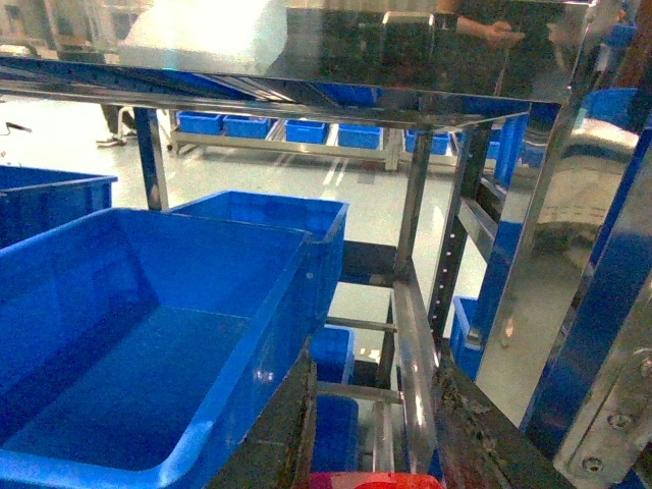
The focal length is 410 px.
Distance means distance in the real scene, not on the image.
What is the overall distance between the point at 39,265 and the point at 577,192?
1.829 ft

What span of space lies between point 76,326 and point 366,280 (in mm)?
633

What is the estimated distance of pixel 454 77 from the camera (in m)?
0.16

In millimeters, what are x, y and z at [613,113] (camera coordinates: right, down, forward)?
(112, -58, 159)

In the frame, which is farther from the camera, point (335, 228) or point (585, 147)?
point (335, 228)

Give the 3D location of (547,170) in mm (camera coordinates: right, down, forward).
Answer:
(95, -39, 176)

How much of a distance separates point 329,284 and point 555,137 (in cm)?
62.1

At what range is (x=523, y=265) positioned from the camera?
0.20 m

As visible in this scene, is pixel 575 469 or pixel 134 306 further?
pixel 134 306

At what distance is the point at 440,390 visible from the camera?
92mm

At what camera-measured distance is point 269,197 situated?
1.01m

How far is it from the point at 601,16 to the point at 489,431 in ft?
0.50

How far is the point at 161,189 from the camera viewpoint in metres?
1.04

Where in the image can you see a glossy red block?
(377,481)

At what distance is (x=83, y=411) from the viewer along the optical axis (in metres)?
0.46

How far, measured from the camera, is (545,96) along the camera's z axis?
0.16 meters

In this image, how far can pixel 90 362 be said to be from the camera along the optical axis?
53.4 cm

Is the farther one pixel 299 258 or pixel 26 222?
pixel 26 222
